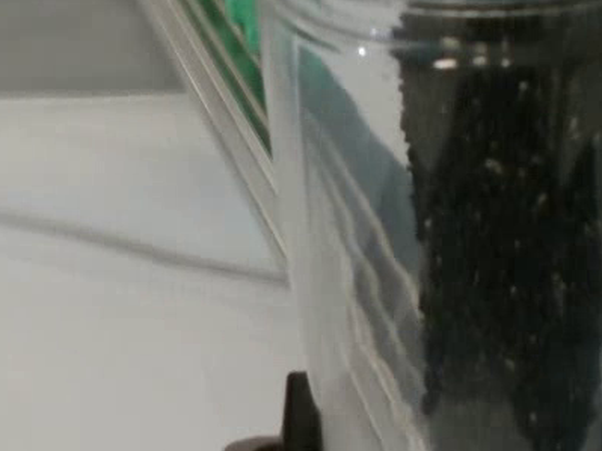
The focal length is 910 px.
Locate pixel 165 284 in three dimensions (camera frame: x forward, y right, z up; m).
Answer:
(0.711, -0.106, -0.046)

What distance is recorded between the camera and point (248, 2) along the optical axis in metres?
0.840

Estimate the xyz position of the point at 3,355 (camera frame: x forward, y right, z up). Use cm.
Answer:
(63.2, -20.8, -9.1)

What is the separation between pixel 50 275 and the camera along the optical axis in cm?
69.3

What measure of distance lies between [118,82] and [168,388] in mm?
377

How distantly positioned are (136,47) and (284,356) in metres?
0.420

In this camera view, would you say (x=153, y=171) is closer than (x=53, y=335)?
No

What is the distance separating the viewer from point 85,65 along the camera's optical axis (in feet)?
2.996

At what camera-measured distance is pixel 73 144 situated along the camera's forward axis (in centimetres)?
81.7

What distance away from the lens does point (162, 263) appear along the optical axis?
0.727 m

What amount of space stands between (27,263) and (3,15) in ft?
1.189

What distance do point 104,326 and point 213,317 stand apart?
0.272 ft

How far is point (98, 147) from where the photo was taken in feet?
2.691

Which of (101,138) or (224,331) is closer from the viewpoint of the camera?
(224,331)

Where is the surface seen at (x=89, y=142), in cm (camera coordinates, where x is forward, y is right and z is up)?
(82.4, -19.1, 7.5)

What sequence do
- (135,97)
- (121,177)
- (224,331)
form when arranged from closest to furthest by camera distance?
1. (224,331)
2. (121,177)
3. (135,97)

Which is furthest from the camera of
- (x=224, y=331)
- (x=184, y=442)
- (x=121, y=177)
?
(x=121, y=177)

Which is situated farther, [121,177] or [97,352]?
[121,177]

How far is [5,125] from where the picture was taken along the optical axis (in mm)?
821

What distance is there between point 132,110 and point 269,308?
0.270 m

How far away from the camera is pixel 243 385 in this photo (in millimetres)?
655

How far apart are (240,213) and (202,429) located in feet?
0.740

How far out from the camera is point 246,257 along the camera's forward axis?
74.9cm
